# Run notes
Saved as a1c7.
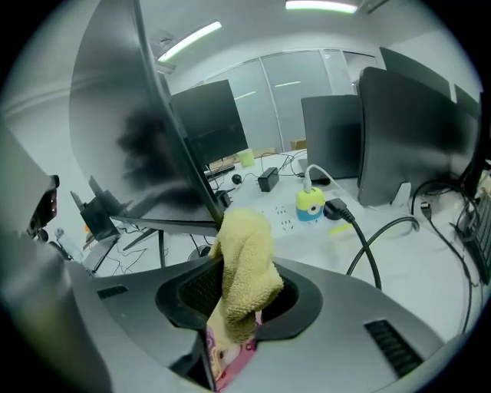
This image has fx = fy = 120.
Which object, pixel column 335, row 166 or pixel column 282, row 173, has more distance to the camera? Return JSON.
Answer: {"estimate": "pixel column 282, row 173"}
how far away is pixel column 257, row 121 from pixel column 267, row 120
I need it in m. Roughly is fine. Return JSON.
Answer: {"estimate_m": 0.2}
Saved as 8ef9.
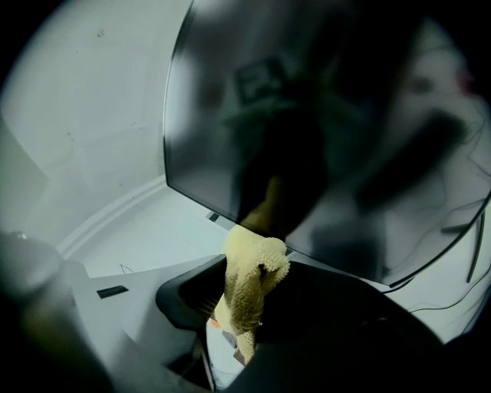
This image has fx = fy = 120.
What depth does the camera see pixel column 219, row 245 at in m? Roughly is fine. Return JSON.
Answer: {"estimate_m": 1.9}
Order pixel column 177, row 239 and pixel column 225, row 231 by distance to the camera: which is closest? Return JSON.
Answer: {"estimate": "pixel column 177, row 239"}
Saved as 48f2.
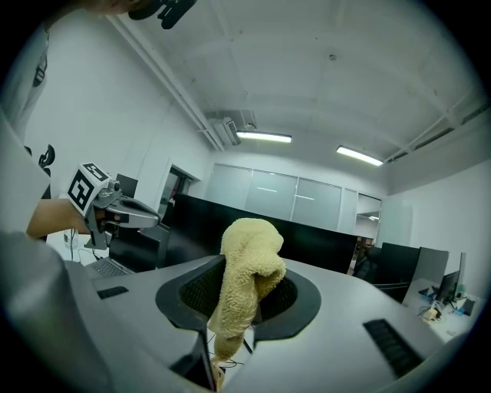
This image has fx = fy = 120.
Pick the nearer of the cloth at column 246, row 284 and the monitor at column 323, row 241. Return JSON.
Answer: {"estimate": "cloth"}
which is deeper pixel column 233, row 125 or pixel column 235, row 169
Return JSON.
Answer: {"estimate": "pixel column 235, row 169"}
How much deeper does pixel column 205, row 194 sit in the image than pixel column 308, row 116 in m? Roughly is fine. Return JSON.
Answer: {"estimate_m": 1.1}
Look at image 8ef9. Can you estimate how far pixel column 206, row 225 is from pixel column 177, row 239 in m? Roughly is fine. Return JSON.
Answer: {"estimate_m": 0.6}
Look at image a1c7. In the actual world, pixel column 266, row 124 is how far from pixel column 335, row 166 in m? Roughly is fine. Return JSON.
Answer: {"estimate_m": 2.3}
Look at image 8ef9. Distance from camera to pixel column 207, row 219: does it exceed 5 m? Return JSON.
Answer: {"estimate": false}
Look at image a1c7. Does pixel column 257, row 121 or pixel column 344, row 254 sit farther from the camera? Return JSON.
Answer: {"estimate": "pixel column 257, row 121"}
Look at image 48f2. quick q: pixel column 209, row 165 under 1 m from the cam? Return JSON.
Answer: {"estimate": false}
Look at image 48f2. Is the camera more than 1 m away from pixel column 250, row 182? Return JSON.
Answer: {"estimate": true}
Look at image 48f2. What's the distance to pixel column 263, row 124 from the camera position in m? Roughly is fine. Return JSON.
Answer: {"estimate_m": 2.9}
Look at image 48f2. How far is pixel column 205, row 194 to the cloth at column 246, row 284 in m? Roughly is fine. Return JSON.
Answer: {"estimate_m": 3.3}
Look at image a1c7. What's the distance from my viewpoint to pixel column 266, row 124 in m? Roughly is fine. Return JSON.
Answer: {"estimate_m": 2.1}
